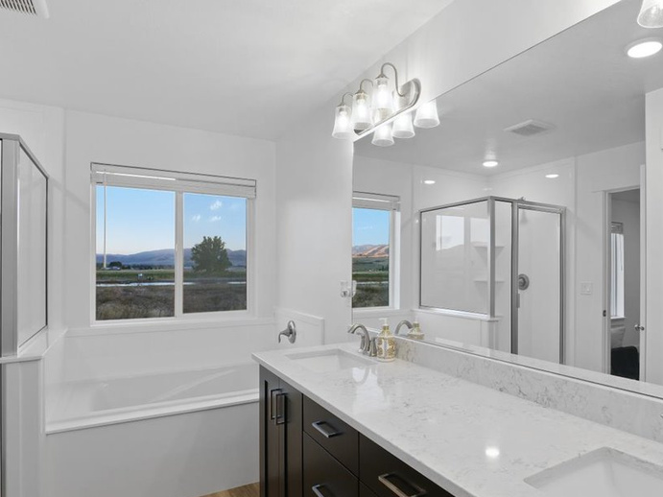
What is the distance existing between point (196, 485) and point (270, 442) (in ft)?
2.83

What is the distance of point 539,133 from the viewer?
1464 millimetres

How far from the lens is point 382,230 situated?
7.51ft

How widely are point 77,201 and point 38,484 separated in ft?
6.25

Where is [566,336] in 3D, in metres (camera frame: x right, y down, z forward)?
(0.76, 0.28, 1.36)

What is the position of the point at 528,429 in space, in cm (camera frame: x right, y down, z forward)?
(53, 49, 112)

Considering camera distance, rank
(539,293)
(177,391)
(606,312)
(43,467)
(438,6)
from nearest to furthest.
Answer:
(606,312) < (539,293) < (438,6) < (43,467) < (177,391)

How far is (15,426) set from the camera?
225 cm

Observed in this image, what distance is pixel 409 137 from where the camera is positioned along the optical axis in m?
2.09

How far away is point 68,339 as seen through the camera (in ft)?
11.0

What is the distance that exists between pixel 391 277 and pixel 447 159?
2.20 feet

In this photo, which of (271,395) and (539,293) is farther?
(271,395)

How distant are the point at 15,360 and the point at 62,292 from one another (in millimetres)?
1217

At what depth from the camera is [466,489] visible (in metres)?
0.83

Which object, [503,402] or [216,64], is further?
[216,64]

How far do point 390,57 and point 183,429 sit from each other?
231 cm

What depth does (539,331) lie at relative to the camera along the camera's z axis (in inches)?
56.9

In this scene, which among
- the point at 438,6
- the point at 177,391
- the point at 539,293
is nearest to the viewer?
the point at 539,293

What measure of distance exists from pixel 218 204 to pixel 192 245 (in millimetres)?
405

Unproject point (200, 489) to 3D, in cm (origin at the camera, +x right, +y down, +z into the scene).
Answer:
(-75, 141, 263)

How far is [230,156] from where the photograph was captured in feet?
12.9

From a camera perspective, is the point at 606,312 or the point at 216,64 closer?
the point at 606,312

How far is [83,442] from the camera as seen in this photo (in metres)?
2.40
